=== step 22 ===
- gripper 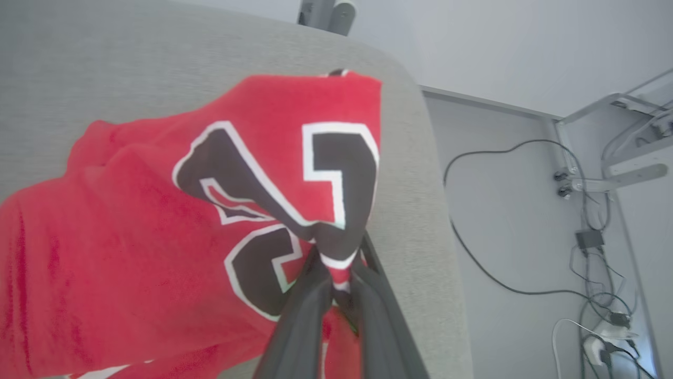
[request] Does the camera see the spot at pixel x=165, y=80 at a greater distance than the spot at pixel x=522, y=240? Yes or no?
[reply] no
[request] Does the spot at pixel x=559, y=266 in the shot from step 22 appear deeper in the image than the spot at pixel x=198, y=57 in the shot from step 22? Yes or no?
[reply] yes
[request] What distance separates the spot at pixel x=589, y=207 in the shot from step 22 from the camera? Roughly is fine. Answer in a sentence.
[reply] The distance from the camera to the spot at pixel x=589, y=207 in the shot from step 22 is 118cm.
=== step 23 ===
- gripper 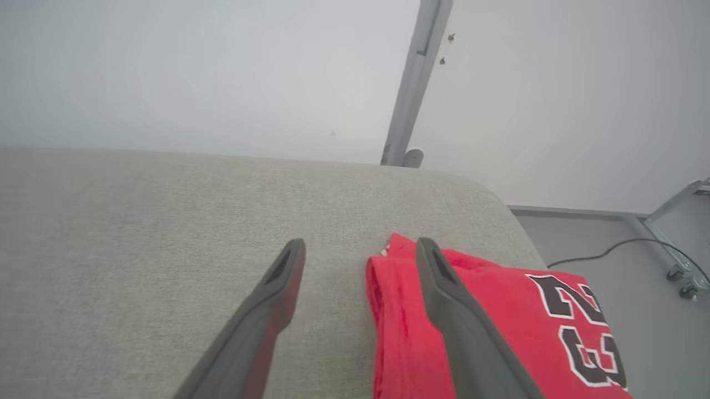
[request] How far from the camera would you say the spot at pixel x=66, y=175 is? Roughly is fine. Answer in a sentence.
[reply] From the viewpoint of this photo, the spot at pixel x=66, y=175 is 27cm away.
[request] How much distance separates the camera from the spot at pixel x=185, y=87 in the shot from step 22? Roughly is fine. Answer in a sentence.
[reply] The distance from the camera to the spot at pixel x=185, y=87 in the shot from step 22 is 23cm.
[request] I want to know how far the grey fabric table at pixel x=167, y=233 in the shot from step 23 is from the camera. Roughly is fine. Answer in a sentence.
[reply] The grey fabric table at pixel x=167, y=233 in the shot from step 23 sits 24cm from the camera.
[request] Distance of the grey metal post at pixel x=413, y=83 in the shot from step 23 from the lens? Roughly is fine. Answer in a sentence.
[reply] The camera is separated from the grey metal post at pixel x=413, y=83 in the shot from step 23 by 52cm.
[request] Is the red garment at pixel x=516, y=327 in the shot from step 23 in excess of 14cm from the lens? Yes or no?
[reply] yes
